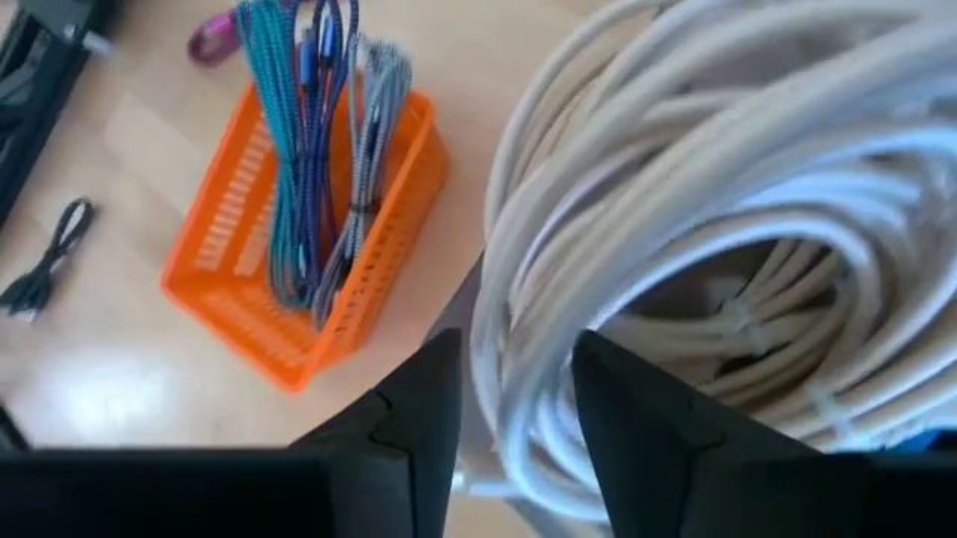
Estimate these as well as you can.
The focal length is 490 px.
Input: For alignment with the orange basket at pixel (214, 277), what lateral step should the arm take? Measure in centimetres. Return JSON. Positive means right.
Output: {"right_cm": -16.0}
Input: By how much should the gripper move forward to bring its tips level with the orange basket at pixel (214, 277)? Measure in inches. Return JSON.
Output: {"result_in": 6.3}
